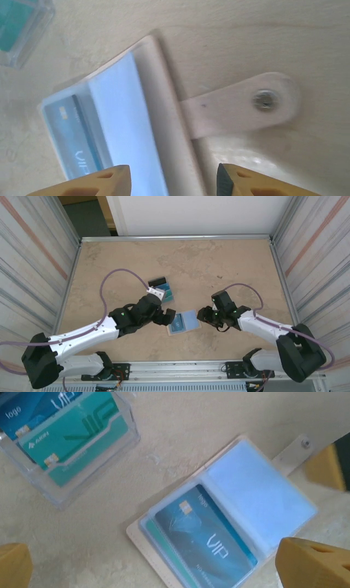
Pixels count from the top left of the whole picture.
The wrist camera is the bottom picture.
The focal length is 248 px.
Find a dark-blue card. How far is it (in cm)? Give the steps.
Position in the image: (205, 534)
Opposite edges: (169, 503), (231, 587)
Span in the image = sqrt((231 - 169)^2 + (587 - 503)^2) = 104 px
Real span ≈ 8.8 cm
Distance = focal length * real span / span in the image = 248 * 8.8 / 104 = 21.0 cm
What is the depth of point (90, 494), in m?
0.231
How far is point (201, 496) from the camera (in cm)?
22.8
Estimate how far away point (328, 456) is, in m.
0.183
